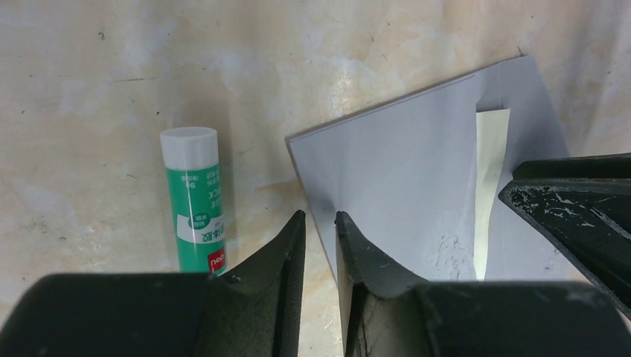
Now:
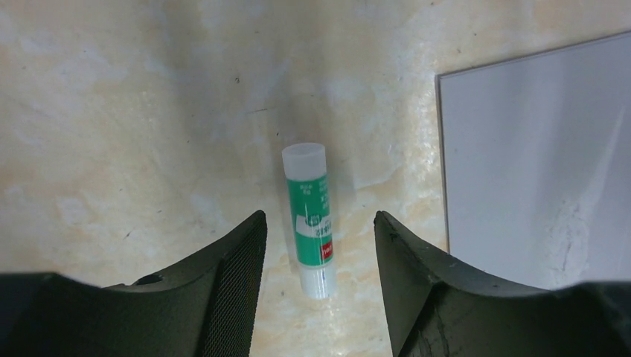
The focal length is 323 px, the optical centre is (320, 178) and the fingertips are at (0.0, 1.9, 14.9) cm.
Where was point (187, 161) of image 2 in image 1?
[18, 138]
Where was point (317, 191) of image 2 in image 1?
[204, 184]
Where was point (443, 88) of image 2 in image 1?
[356, 78]
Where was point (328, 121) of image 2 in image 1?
[223, 102]
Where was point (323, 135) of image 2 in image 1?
[217, 119]
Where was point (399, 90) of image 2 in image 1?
[308, 74]
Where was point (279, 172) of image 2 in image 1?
[158, 161]
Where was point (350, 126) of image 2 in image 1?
[250, 110]
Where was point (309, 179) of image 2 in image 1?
[193, 168]
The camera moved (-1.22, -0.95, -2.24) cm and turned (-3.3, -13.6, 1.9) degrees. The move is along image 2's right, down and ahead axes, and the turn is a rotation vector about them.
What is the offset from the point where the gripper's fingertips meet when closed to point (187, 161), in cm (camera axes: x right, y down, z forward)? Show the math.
Same point in image 1: (18, 138)
Lens distortion: small
With the camera's turn undone = (18, 138) rotated by (3.3, 13.6, -1.9) degrees = (135, 134)
Parallax in x = 135 - 187 = -52 px
Pixels from centre = 135 - 320 = -185 px
Depth = (focal length * move right - pixels from centre * move ahead) / parallax = (323 * (-1.22) - (-185) * (-2.24)) / (-52) = (-394.06 - 414.4) / (-52) = -808.46 / (-52) = 15.5 cm
Right of the camera = (x - centre x) * depth / focal length = (187 - 320) * 15.5 / 323 = -6.4 cm
Down from the camera = (y - centre y) * depth / focal length = (161 - 178) * 15.5 / 323 = -0.8 cm
Offset = (right, down, depth) - fingertips = (-6.4, -0.8, 15.5) - (0.0, 1.9, 14.9) = (-6.4, -2.7, 0.6) cm
Between the fingers? no
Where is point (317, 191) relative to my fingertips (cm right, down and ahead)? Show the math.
Same point in image 1: (204, 184)
Lens distortion: small
With the camera's turn undone = (204, 184) rotated by (3.3, 13.6, -1.9) degrees = (285, 168)
Parallax in x = 285 - 317 = -32 px
Pixels from centre = 285 - 320 = -35 px
Depth = (focal length * move right - pixels from centre * move ahead) / parallax = (323 * (-1.22) - (-35) * (-2.24)) / (-32) = (-394.06 - 78.4) / (-32) = -472.46 / (-32) = 14.8 cm
Right of the camera = (x - centre x) * depth / focal length = (317 - 320) * 14.8 / 323 = -0.1 cm
Down from the camera = (y - centre y) * depth / focal length = (191 - 178) * 14.8 / 323 = 0.6 cm
Offset = (right, down, depth) - fingertips = (-0.1, 0.6, 14.8) - (0.0, 1.9, 14.9) = (-0.1, -1.3, -0.1) cm
Between the fingers? maybe
